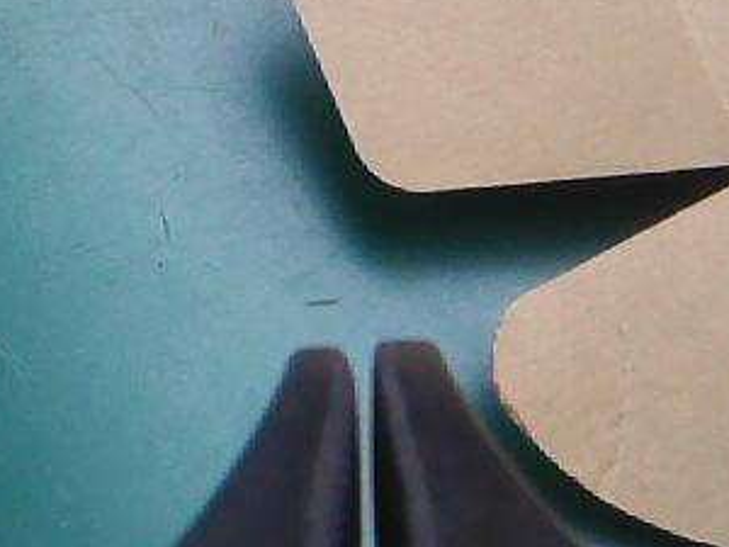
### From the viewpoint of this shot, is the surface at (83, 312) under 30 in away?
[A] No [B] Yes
B

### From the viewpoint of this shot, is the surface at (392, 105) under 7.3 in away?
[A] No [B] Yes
A

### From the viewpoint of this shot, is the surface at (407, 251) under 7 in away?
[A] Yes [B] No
B

